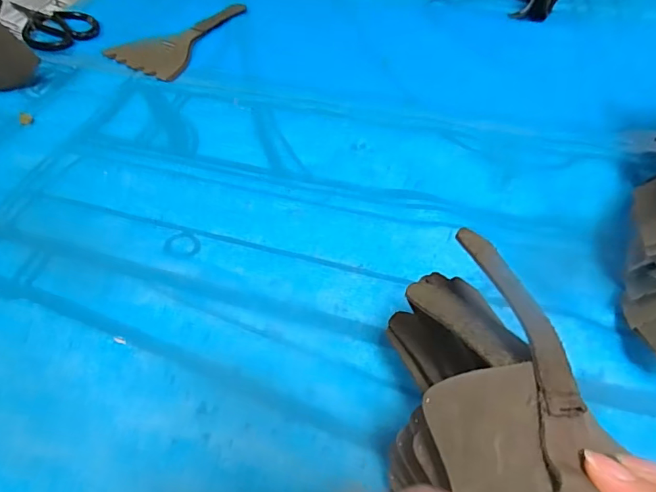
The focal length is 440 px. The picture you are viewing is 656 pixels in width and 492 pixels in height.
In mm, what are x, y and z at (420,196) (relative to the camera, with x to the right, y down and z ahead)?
(74, -40, 399)

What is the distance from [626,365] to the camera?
302 millimetres

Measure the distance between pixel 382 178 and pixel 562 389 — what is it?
0.257 meters

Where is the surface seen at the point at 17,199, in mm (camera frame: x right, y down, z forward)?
(-271, -41, 355)

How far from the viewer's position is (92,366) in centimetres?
26.3

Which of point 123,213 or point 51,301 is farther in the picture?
point 123,213

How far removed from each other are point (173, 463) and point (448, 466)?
14.9 centimetres

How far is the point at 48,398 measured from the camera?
244 millimetres

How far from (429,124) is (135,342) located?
353mm

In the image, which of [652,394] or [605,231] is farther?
[605,231]

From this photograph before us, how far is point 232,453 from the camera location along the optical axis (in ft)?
0.784

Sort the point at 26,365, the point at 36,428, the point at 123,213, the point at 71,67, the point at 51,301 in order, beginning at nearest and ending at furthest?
the point at 36,428, the point at 26,365, the point at 51,301, the point at 123,213, the point at 71,67

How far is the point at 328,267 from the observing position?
344 mm

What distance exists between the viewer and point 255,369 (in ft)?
0.908

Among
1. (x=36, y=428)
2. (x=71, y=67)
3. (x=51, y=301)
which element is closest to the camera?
(x=36, y=428)

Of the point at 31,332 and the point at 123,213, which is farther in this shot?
the point at 123,213

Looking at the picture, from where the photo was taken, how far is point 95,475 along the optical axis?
0.221 metres

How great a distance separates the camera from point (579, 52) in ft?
2.008

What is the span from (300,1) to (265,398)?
1.948 feet

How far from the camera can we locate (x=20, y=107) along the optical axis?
45.0cm

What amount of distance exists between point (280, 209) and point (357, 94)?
192mm

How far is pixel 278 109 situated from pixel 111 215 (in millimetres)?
211

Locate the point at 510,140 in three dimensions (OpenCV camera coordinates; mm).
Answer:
(168, -97, 469)
